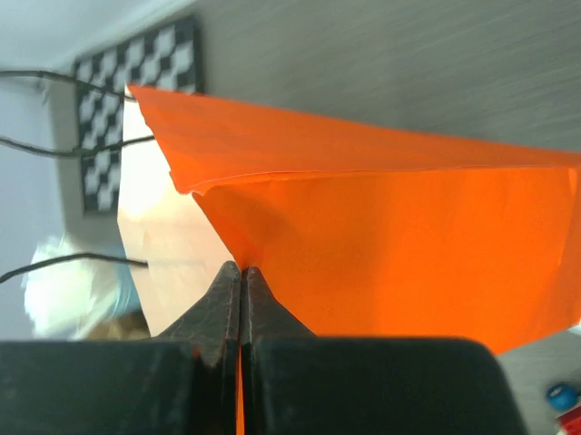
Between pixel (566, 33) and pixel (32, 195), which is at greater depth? Pixel (32, 195) is more distant.
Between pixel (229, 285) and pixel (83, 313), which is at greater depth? Pixel (83, 313) is more distant.
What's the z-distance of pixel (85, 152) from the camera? Roughly 74.9 centimeters from the viewpoint.
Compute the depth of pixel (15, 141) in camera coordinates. That's 79.8 centimeters.
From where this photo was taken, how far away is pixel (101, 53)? That's 72.4 centimeters.
